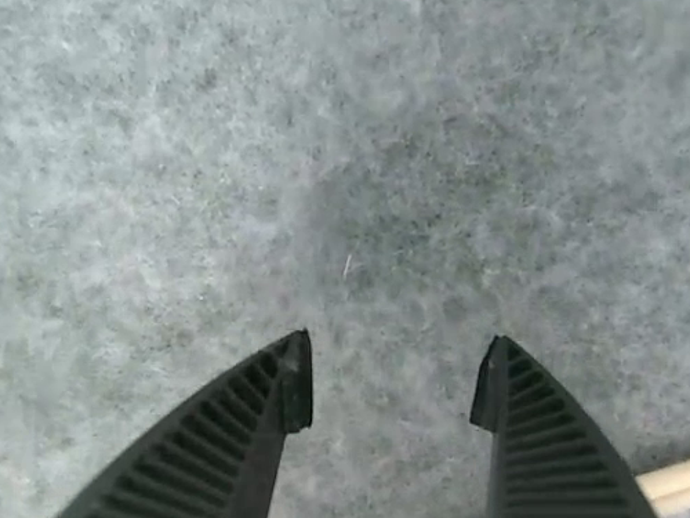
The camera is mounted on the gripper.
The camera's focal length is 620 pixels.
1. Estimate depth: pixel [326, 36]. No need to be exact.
~6 inches.
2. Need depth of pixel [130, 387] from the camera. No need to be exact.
~6 inches.
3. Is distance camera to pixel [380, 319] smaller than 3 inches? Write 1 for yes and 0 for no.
0
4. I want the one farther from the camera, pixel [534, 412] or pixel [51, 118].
Pixel [51, 118].
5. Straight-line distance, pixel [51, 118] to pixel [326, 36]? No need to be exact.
~3 inches.
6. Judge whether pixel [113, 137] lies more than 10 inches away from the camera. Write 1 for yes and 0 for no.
0
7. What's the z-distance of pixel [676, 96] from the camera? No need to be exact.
~6 inches.
